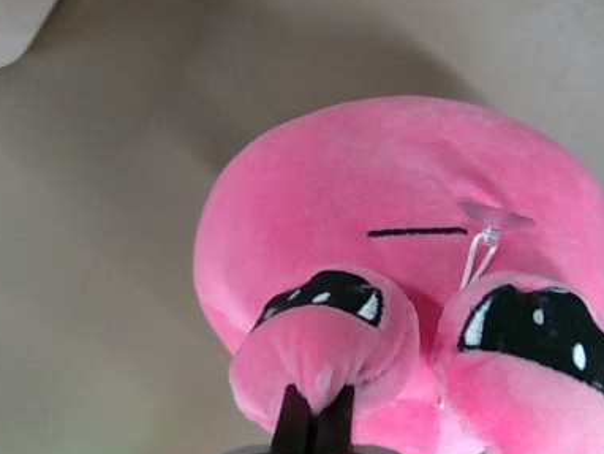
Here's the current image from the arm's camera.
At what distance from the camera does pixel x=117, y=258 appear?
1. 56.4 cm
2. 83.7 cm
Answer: 1. 56.4 cm
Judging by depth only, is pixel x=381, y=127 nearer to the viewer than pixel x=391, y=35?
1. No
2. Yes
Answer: 2. Yes
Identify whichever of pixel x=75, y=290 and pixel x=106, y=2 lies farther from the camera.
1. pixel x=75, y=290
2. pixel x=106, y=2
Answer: 1. pixel x=75, y=290
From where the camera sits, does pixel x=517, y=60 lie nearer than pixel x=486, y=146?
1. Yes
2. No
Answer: 2. No
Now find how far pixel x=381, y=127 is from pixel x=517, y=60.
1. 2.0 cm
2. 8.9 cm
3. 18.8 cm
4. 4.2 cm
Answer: 3. 18.8 cm
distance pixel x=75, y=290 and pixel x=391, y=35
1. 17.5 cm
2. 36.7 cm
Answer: 2. 36.7 cm
